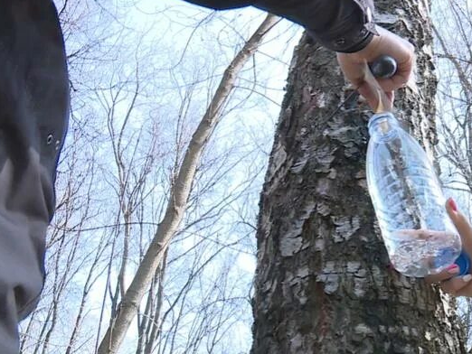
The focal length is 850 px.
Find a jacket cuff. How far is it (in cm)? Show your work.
Location: (348, 35)
Edges: (319, 43), (374, 27)
Size in pixels = sqrt((374 - 319)^2 + (43 - 27)^2) = 57 px
Physical size ≈ 9.1 cm
Distance = focal length * physical size / size in pixels = 850 * 9.1 / 57 = 135.7 cm
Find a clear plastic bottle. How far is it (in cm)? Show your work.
Location: (409, 202)
Edges: (376, 114), (436, 273)
Size in pixels = sqrt((436 - 376)^2 + (273 - 114)^2) = 170 px
Physical size ≈ 31.3 cm
Distance = focal length * physical size / size in pixels = 850 * 31.3 / 170 = 156.5 cm
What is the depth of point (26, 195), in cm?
100.1
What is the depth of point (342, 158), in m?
1.554
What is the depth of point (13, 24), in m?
1.009
